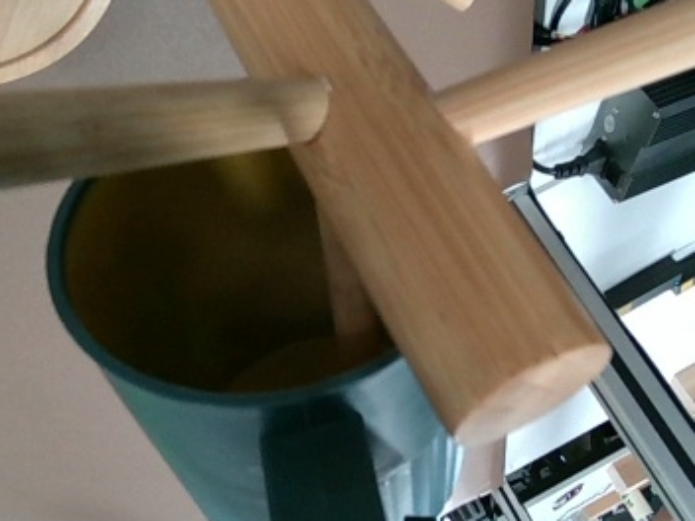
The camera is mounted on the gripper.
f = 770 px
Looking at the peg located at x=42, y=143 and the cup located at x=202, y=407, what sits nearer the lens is the peg.
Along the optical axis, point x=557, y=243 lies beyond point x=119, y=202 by 19 inches.
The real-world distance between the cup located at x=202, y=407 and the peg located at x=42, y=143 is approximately 2 inches.
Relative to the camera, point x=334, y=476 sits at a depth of 5 inches.
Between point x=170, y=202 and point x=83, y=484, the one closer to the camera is point x=170, y=202.
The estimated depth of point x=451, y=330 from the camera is 4 inches.
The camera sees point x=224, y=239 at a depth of 7 inches.
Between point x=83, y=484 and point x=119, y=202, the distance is 27 inches.
